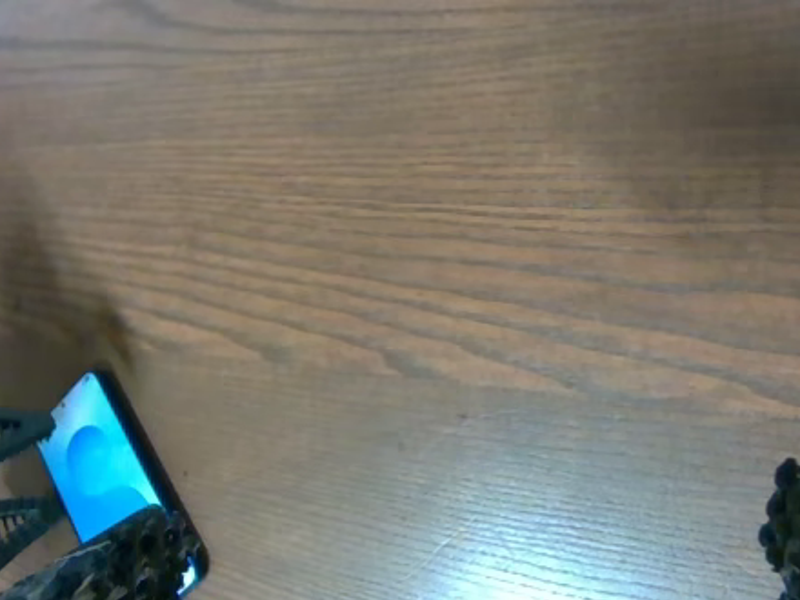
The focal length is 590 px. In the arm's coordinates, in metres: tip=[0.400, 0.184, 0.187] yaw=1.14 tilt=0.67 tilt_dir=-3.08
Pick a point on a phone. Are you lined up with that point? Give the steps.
Phone: at (111, 480)
Going straight down, the gripper lands at: (599, 460)
Error right in the picture ~ -0.298 m
Error up in the picture ~ -0.022 m
Picture right, in the arm's axes = (cos(yaw), sin(yaw)) = (cos(1.14), sin(1.14)) = (0.418, 0.909)
Picture up, in the arm's axes = (-sin(yaw), cos(yaw)) = (-0.909, 0.418)
Move = error right * picture right + error up * picture up = -0.298 * (0.418, 0.909) + (-0.022) * (-0.909, 0.418) = (-0.105, -0.280) m
New position = tip + move = (0.400, 0.184) + (-0.105, -0.280) = (0.295, -0.096) m
Length of the move = sqrt((-0.105)**2 + (-0.280)**2) = 0.299 m
Lined up (within 0.02 m)? 0.299 >= 0.02, so no
